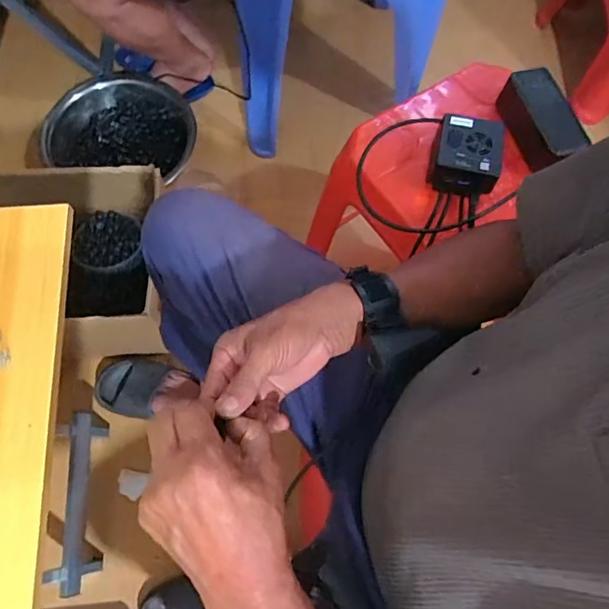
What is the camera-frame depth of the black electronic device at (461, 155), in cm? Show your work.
Edges: (464, 117), (465, 196)
True span across the view ≈ 9.0 cm
Span in pixels = sqrt((465 - 464)^2 + (196 - 117)^2) = 79 px
Focal length ≈ 490 px
Depth = focal length * true span / span in pixels = 490 * 9.0 / 79 = 55.8 cm
